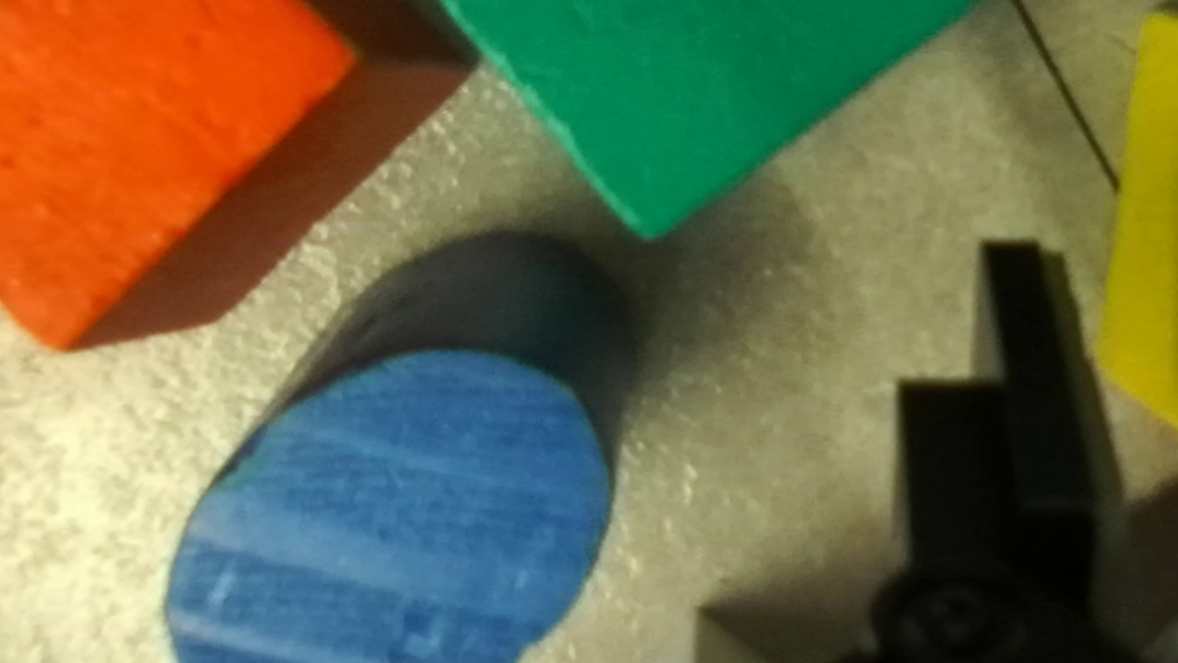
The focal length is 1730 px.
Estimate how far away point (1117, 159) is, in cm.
18.8
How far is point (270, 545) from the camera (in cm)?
15.1
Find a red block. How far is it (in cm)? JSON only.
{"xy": [181, 70], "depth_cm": 15.2}
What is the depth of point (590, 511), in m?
0.15
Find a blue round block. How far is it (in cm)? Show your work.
Position in the image: (396, 526)
Edge pixels: (176, 655), (599, 438)
Size in the image = √((599 − 176)² + (655 − 438)²) = 475 px
True size ≈ 4.2 cm
Distance from the camera = focal length × true size / size in the image = 1730 × 4.2 / 475 = 15.3 cm
